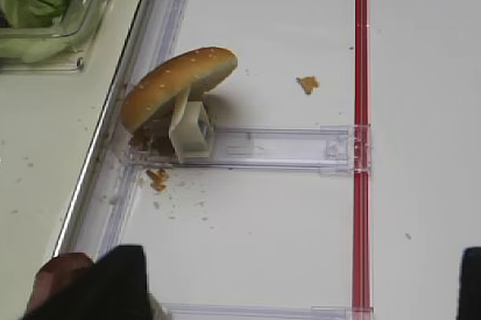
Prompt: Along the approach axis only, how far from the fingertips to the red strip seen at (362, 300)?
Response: About 182 mm.

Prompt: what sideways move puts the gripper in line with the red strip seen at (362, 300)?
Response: 36 mm right.

